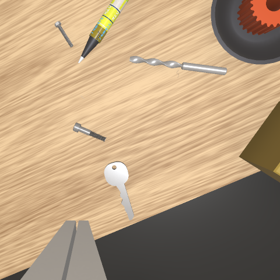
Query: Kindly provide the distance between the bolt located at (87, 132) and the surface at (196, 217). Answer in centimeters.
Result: approx. 12.1 centimeters
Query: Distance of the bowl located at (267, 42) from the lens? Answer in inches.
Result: approx. 9.1 inches
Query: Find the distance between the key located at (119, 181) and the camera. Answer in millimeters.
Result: approx. 236 millimeters
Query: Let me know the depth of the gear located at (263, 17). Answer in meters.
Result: approx. 0.206 meters
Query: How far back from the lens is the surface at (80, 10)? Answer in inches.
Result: approx. 8.7 inches
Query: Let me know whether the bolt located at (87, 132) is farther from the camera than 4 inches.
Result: yes
